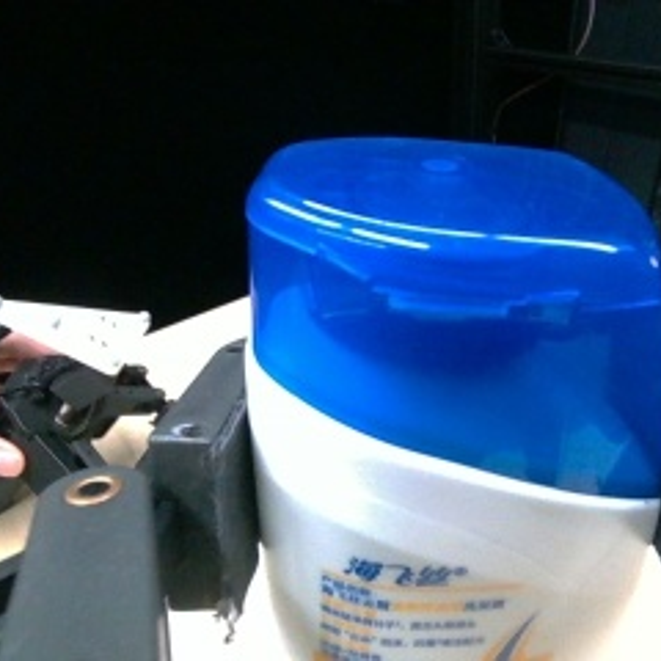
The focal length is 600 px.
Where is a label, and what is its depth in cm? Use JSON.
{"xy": [403, 612], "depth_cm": 7.4}
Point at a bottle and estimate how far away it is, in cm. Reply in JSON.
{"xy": [458, 353], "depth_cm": 6.2}
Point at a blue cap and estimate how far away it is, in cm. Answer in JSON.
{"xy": [458, 282], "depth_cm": 6.0}
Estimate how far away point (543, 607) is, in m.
0.07
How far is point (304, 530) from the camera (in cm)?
7.4
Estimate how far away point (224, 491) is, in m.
0.07
